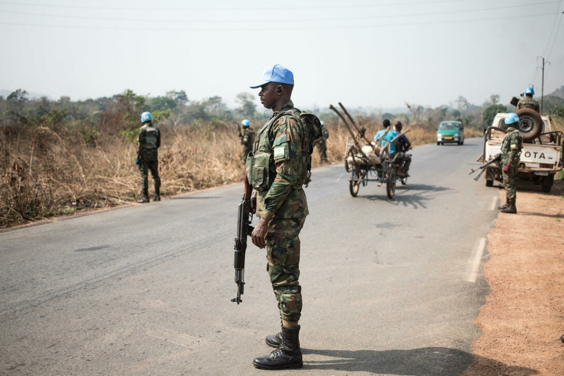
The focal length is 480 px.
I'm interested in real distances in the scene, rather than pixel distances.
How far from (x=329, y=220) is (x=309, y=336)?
489 centimetres

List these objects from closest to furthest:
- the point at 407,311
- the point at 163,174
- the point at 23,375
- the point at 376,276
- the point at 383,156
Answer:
the point at 23,375, the point at 407,311, the point at 376,276, the point at 383,156, the point at 163,174

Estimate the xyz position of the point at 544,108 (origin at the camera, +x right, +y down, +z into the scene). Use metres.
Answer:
(19.63, -5.97, 35.91)

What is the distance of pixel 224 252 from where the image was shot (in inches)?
257

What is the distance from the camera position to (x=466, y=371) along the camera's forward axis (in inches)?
132

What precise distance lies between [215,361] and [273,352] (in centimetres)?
44

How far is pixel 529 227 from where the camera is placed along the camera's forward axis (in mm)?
8148

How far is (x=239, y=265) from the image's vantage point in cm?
356

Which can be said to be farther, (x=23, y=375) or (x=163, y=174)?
(x=163, y=174)

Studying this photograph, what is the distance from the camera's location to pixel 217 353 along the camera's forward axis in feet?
11.9

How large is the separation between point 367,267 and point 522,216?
4700 mm

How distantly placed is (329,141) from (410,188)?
38.8 feet

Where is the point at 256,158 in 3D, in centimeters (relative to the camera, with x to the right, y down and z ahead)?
(-18, -21, 339)

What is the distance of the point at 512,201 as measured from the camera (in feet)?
30.6

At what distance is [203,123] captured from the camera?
85.3 feet

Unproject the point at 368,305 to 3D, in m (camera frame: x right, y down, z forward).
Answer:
(0.85, 1.14, 4.68)

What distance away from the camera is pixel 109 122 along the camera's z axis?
20578mm

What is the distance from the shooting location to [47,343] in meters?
3.79

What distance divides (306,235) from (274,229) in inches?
167

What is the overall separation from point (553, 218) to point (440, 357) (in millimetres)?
6631

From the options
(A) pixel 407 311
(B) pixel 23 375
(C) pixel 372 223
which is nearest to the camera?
(B) pixel 23 375

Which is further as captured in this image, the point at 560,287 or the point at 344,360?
the point at 560,287
